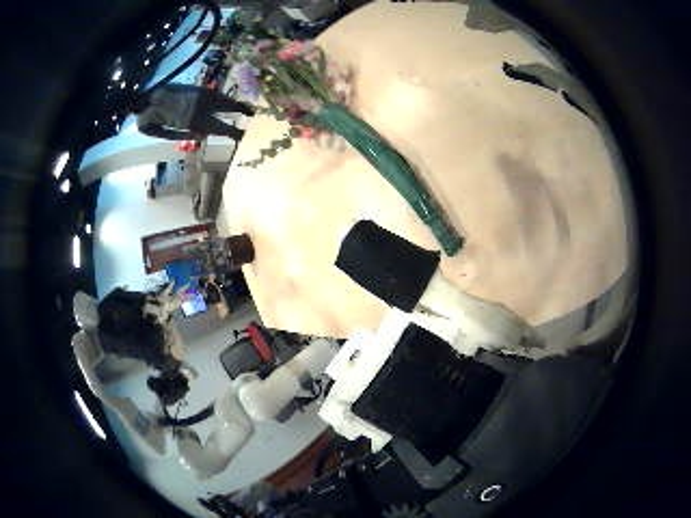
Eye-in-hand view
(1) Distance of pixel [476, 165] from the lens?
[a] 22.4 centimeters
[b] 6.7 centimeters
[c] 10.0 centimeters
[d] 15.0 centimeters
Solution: d
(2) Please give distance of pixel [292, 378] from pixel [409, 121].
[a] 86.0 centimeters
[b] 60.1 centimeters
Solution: b
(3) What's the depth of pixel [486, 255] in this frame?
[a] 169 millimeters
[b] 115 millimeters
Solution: a
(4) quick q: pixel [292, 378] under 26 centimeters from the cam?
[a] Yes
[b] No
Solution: b
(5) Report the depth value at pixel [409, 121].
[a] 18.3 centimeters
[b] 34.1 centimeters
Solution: a
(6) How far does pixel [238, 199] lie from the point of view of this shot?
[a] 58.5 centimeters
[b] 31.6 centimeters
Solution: a
